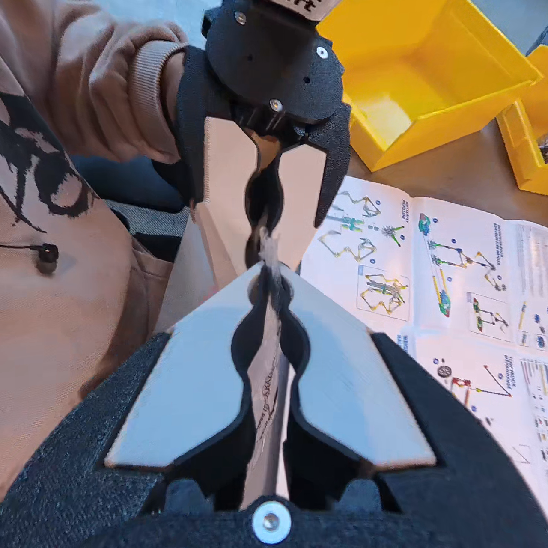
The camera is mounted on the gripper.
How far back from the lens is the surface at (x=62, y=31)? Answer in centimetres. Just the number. 30.1
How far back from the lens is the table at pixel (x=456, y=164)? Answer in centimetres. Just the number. 55.1
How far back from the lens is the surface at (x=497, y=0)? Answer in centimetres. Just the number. 258.2
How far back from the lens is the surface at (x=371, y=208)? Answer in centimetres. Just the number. 45.1
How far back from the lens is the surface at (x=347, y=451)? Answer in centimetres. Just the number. 6.3
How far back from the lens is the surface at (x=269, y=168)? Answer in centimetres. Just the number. 17.8
